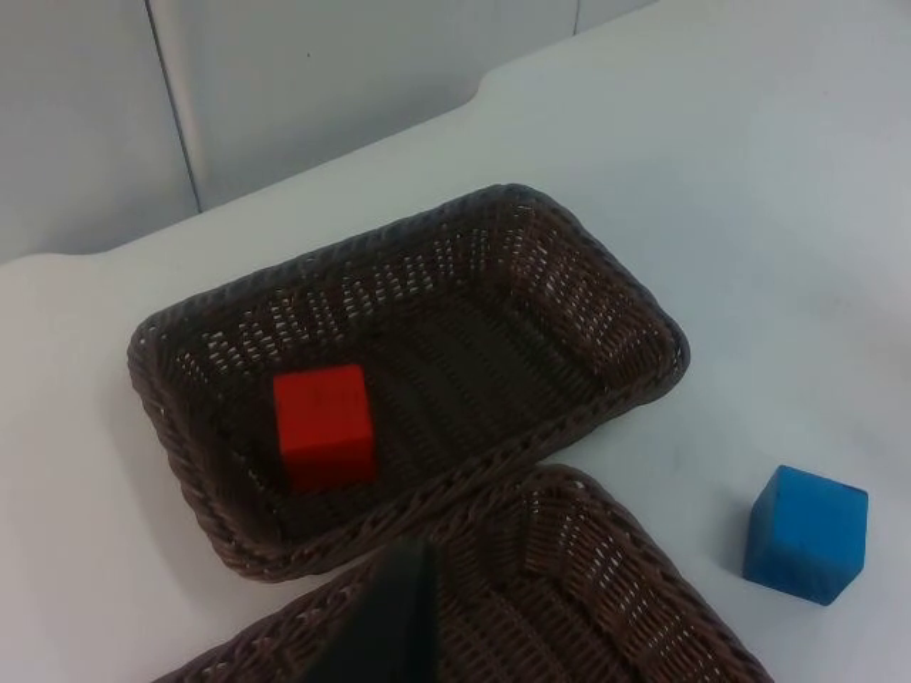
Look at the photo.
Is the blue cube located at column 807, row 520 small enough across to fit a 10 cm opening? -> yes
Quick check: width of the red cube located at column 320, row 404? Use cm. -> about 4.9 cm
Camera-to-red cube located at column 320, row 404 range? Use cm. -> about 47.6 cm
